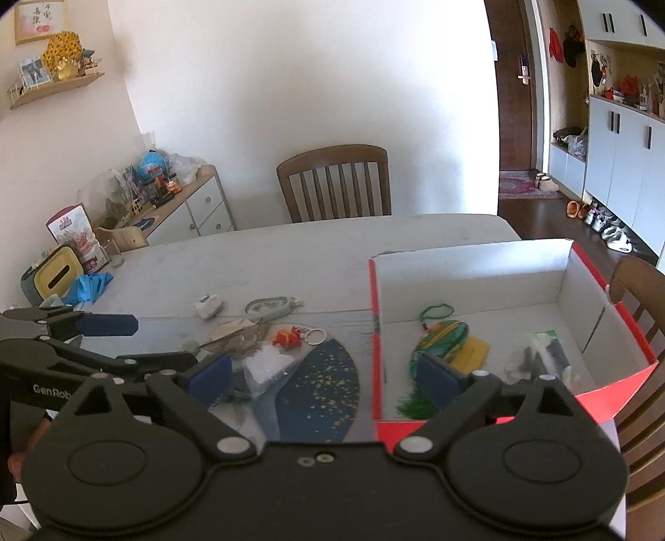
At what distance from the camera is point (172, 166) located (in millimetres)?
1169

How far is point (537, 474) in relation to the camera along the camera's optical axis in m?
0.039

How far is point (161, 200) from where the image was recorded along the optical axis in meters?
1.041

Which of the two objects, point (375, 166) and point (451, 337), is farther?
point (375, 166)

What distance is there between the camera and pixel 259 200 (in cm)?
136.5

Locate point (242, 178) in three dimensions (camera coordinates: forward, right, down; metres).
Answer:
(1.301, -0.383, -0.476)

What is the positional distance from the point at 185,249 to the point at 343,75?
0.871m

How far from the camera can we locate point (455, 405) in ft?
0.235

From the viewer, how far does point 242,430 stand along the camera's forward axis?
0.321m

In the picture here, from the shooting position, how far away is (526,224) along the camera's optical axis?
184.3 centimetres

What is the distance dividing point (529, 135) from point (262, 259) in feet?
9.714

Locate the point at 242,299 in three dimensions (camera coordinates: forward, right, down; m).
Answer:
(0.518, -0.146, 0.025)

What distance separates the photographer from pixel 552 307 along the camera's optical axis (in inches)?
13.82

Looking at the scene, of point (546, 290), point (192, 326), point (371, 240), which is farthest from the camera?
point (371, 240)

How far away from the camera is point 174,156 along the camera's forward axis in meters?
1.209

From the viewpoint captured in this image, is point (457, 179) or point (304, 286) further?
point (457, 179)

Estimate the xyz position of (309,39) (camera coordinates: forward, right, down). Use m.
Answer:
(0.903, -0.066, -0.931)

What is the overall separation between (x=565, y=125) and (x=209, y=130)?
114.98 inches

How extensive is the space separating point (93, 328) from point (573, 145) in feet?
9.543

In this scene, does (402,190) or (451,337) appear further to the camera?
(402,190)

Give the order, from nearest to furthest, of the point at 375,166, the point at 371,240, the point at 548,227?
the point at 371,240
the point at 375,166
the point at 548,227

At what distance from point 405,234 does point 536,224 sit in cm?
186.8

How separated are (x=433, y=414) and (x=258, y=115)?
48.80 inches
